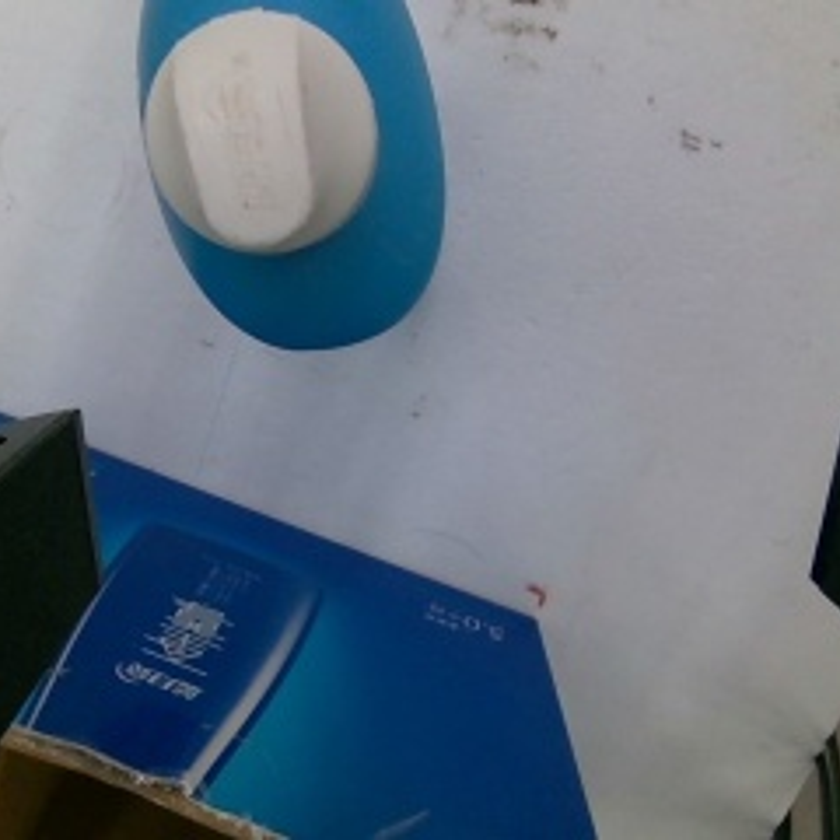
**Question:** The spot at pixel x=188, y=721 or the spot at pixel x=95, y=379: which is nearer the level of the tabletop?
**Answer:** The spot at pixel x=95, y=379

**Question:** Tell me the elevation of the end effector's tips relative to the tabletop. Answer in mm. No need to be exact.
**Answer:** About 192 millimetres

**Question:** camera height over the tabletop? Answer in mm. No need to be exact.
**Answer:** About 301 millimetres

